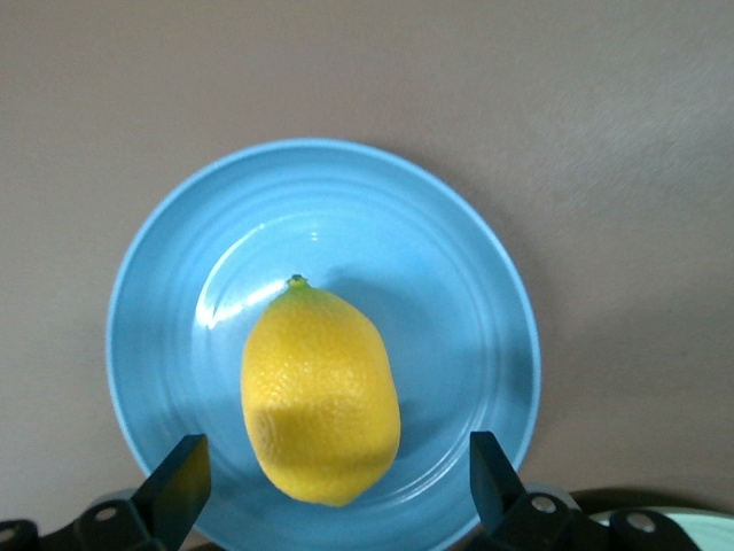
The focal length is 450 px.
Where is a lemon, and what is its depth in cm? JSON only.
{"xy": [321, 395], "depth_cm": 15.1}
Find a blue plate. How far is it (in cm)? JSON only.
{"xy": [459, 287], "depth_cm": 18.9}
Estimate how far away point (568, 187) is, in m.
0.191
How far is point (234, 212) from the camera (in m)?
0.201
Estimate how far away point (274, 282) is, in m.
0.208
